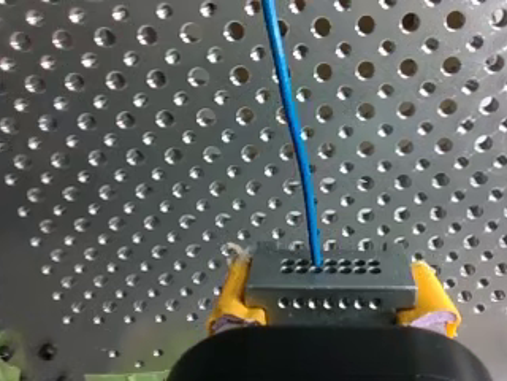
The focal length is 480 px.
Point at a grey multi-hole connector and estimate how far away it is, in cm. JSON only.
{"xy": [352, 291], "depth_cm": 12.4}
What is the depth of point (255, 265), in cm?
13.3
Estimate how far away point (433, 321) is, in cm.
12.4
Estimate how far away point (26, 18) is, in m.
0.22
